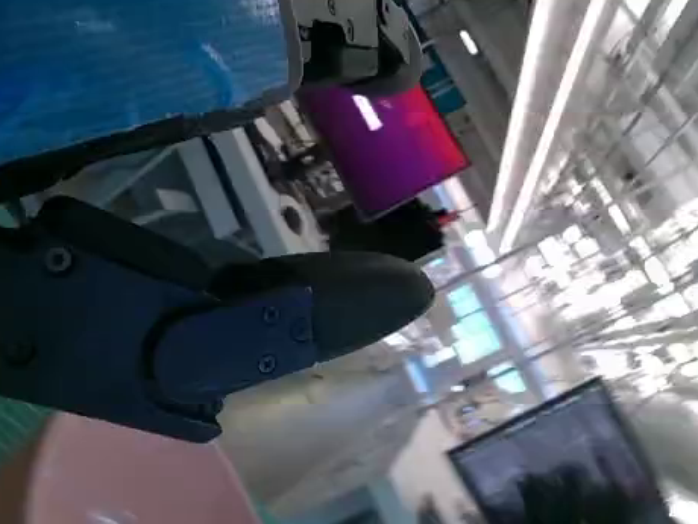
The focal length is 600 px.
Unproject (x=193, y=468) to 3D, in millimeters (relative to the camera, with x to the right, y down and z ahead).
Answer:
(-92, 123, 347)

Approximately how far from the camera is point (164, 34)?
0.060 metres

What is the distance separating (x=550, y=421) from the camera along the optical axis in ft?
3.965

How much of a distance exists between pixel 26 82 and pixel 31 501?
0.204 m

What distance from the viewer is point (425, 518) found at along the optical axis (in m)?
1.240

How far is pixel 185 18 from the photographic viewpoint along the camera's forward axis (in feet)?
0.200

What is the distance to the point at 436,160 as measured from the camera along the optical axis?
69.86 inches

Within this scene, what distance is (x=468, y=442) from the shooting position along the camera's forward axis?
1.256 meters

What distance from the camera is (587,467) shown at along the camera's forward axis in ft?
3.928

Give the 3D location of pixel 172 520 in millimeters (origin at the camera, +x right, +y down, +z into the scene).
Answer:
(-106, 155, 348)

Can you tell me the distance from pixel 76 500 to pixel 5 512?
106 mm

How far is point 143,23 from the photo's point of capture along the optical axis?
5.8cm

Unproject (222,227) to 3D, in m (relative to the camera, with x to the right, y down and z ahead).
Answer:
(-0.299, -0.082, 1.386)

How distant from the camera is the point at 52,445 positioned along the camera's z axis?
0.774 feet

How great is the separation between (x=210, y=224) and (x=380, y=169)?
60.9cm
